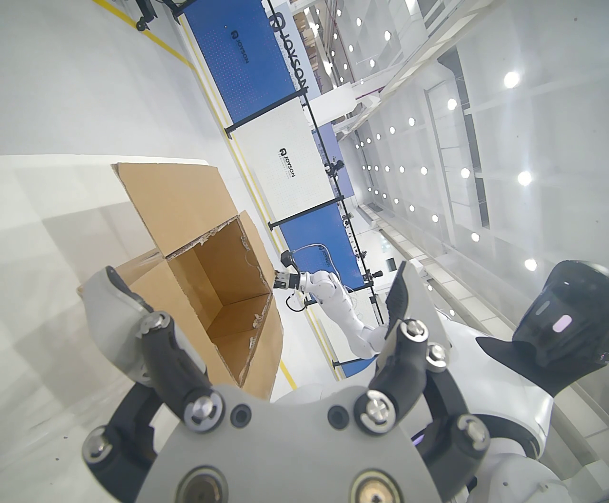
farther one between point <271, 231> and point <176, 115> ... Point <271, 231>
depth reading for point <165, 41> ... 2.21 metres
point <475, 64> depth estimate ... 3.91 metres
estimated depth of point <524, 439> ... 0.33 metres
